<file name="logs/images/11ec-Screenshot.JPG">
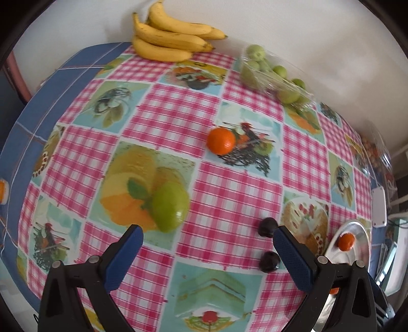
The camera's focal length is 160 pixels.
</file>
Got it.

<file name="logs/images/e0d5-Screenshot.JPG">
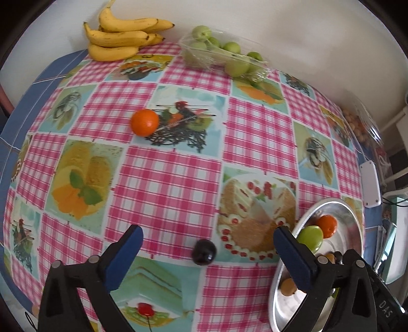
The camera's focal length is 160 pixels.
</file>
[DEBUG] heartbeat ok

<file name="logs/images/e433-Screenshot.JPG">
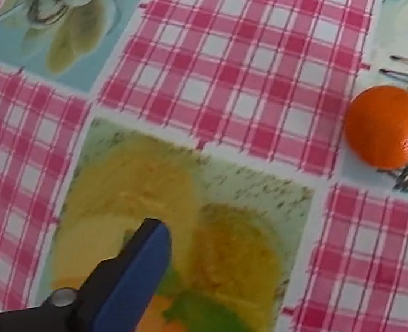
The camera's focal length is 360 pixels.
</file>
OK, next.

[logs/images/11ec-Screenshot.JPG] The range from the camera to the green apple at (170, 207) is 149 mm.
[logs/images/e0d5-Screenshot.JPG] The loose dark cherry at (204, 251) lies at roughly 139 mm from the camera.
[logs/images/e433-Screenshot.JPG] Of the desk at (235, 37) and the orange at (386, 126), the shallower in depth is the orange.
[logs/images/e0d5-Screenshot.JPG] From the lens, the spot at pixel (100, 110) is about 191 mm away.
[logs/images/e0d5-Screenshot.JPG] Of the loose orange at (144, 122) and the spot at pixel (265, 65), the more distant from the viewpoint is the spot at pixel (265, 65).
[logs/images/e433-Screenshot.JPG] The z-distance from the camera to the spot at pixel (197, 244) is 157 mm.
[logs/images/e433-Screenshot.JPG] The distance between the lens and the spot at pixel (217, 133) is 166 mm.
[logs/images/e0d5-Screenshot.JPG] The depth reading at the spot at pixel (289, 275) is 163 mm.
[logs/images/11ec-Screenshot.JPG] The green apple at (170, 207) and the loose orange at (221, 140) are 98 mm apart.
